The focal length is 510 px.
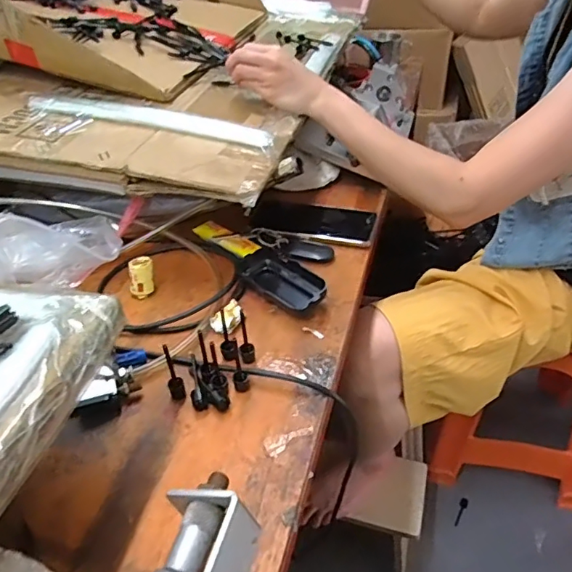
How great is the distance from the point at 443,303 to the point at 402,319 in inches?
2.80

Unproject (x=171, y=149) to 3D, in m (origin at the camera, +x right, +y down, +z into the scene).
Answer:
(-0.132, -0.157, 0.587)

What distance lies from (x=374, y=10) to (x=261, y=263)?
1703 millimetres

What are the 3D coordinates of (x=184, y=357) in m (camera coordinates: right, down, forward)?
(-0.100, 0.070, 0.497)

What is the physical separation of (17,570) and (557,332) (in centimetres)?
67.5

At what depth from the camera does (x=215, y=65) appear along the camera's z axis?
2.508ft

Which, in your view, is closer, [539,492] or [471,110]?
[539,492]

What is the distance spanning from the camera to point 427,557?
1.019 metres

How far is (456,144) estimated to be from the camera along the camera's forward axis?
1560mm

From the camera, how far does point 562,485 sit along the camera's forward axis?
1.055 metres

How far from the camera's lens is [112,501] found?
15.47 inches

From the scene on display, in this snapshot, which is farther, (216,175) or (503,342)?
(503,342)

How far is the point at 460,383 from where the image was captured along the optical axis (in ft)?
2.234

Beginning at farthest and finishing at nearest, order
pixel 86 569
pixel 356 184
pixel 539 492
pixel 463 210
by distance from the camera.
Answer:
pixel 539 492, pixel 356 184, pixel 463 210, pixel 86 569

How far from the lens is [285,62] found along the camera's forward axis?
0.639m

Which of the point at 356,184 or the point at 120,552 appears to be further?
the point at 356,184

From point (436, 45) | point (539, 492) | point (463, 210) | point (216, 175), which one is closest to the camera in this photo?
point (216, 175)

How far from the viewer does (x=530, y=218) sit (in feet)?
2.338

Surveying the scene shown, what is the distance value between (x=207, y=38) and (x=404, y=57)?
0.587 meters

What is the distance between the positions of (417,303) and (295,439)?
313 millimetres

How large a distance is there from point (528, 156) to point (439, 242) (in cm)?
33.8

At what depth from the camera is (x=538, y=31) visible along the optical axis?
72.0cm

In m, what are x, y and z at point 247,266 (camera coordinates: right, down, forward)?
(-0.045, -0.023, 0.592)
